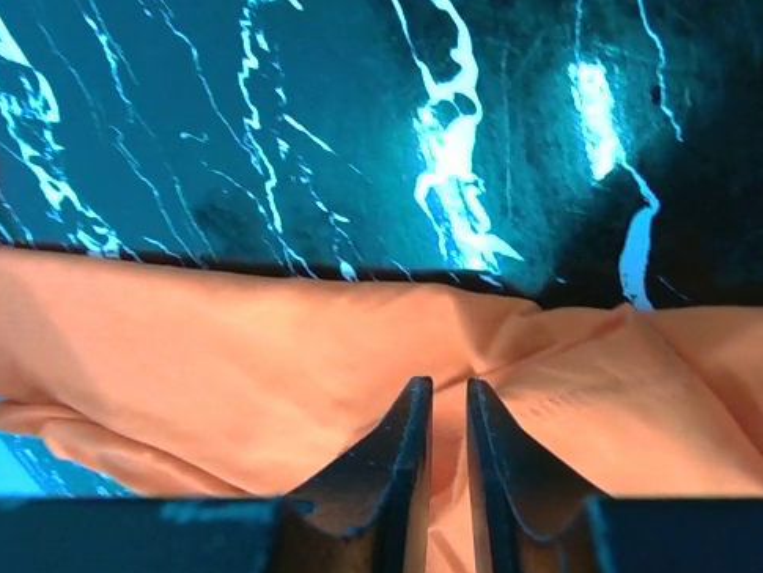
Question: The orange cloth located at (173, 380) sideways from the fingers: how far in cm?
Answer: Left 13.8 centimetres.

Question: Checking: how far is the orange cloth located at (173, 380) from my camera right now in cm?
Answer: 30.7 centimetres.

